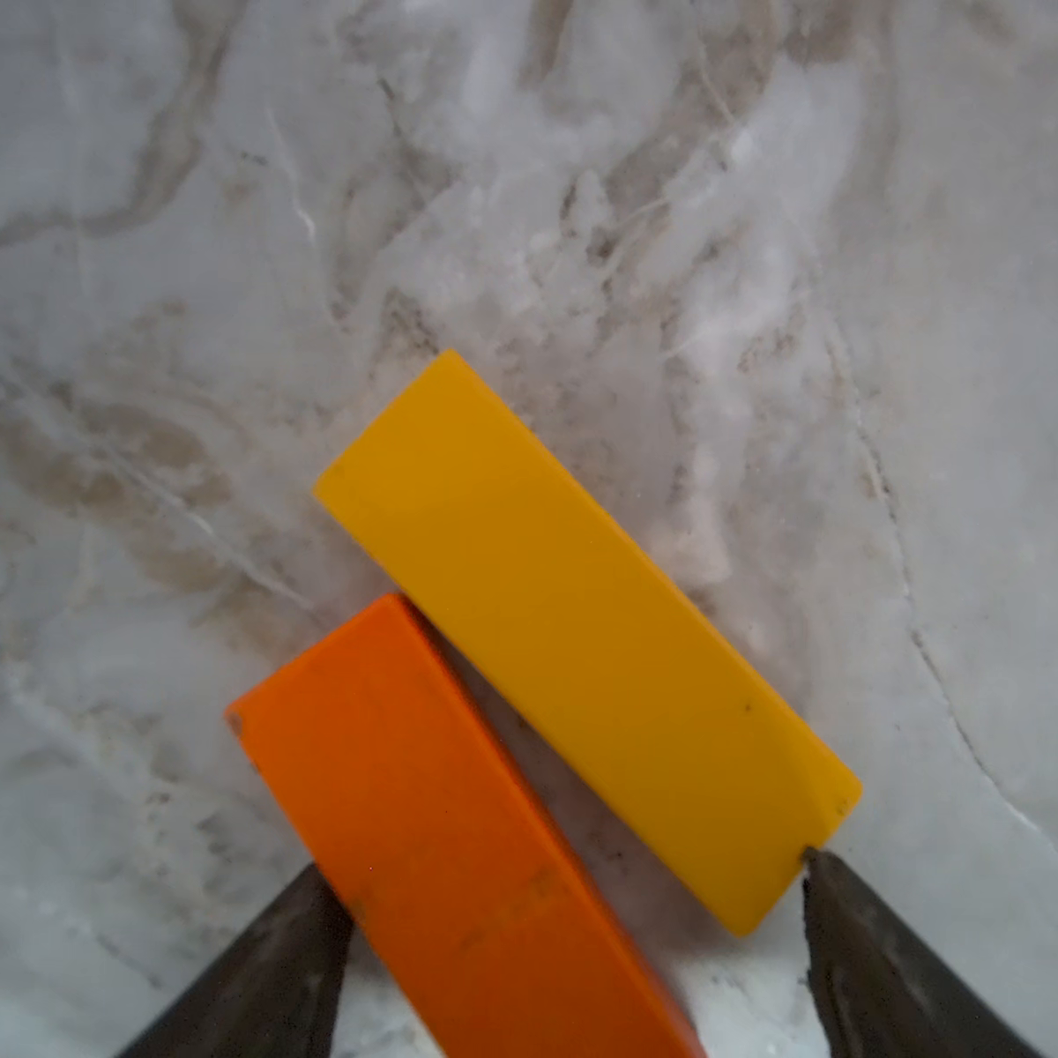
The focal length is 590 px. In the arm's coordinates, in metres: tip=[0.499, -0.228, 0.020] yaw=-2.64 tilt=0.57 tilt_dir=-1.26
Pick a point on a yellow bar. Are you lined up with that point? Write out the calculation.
Yellow bar: at (564, 623)
Where the gripper would land: (575, 887)
Gap right in the picture ≈ -0.003 m
Gap up in the picture ≈ 0.040 m
Picture right, in the arm's axes = (cos(yaw), sin(yaw)) = (cos(-2.64), sin(-2.64)) = (-0.877, -0.481)
Picture up, in the arm's axes = (-sin(yaw), cos(yaw)) = (0.481, -0.877)
Move = gap right × picture right + gap up × picture up = -0.003 × (-0.877, -0.481) + 0.040 × (0.481, -0.877) = (0.022, -0.034) m
Goal = tip + move = (0.499, -0.228) + (0.022, -0.034) = (0.521, -0.262) m
Distance to move = √(0.022² + (-0.034)²) = 0.040 m
Lined up (within 0.02 m)? 0.040 ≥ 0.02, so no
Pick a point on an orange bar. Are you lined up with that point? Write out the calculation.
Orange bar: at (436, 826)
Where the gripper would land: (575, 887)
Gap right in the picture ≈ -0.021 m
Gap up in the picture ≈ 0.014 m
Picture right, in the arm's axes = (cos(yaw), sin(yaw)) = (cos(-2.64), sin(-2.64)) = (-0.877, -0.481)
Picture up, in the arm's axes = (-sin(yaw), cos(yaw)) = (0.481, -0.877)
Move = gap right × picture right + gap up × picture up = -0.021 × (-0.877, -0.481) + 0.014 × (0.481, -0.877) = (0.025, -0.002) m
Goal = tip + move = (0.499, -0.228) + (0.025, -0.002) = (0.524, -0.230) m
Distance to move = √(0.025² + (-0.002)²) = 0.025 m
Lined up (within 0.02 m)? 0.025 ≥ 0.02, so no
